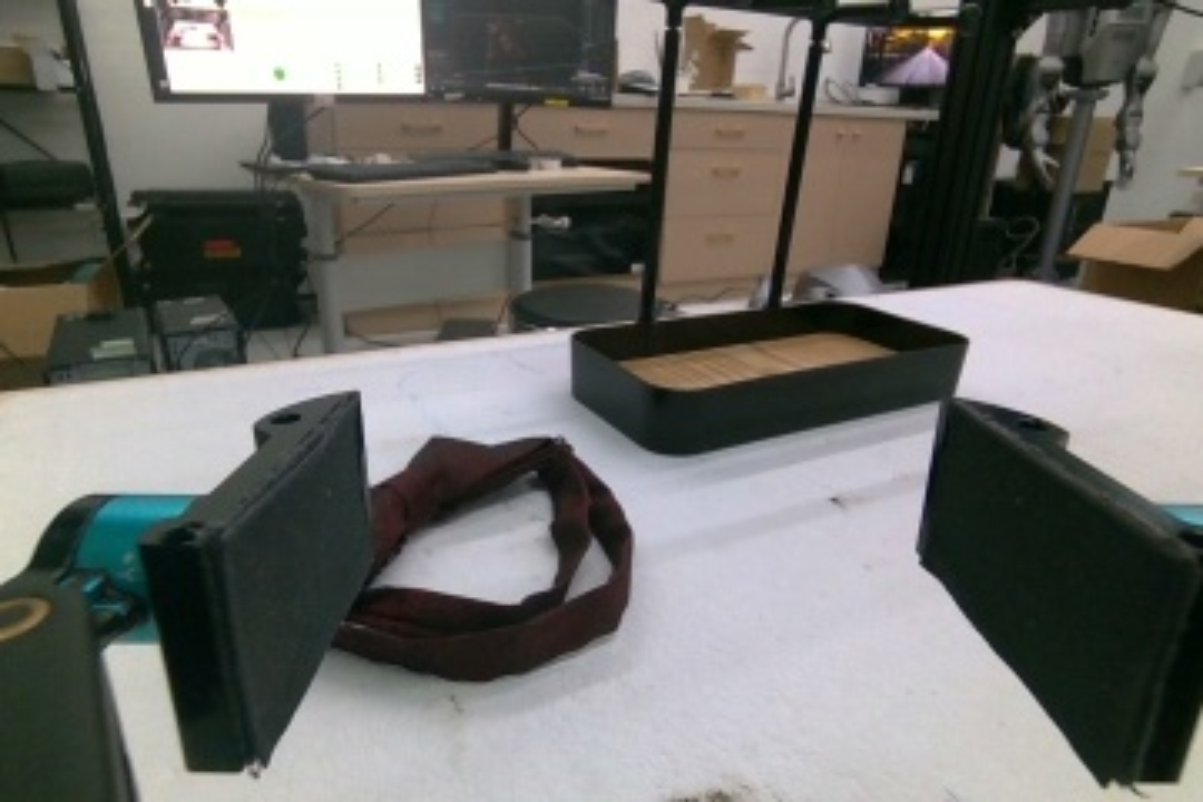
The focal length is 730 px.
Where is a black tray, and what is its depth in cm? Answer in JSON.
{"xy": [680, 422], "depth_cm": 30.5}
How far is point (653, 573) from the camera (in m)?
0.232
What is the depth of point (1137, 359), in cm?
45.6
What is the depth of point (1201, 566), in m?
0.057
